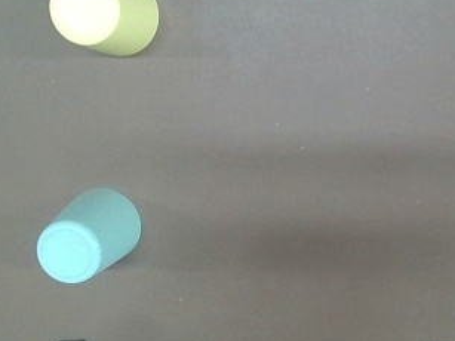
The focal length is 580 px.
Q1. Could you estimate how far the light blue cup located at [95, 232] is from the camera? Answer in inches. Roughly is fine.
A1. 19 inches

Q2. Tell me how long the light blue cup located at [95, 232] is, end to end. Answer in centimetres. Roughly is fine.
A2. 10 centimetres

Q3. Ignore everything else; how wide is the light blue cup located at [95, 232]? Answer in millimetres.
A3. 63 millimetres

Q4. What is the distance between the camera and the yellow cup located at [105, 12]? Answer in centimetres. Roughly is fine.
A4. 45 centimetres

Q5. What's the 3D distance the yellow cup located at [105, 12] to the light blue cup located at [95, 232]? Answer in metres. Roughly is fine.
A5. 0.18 metres

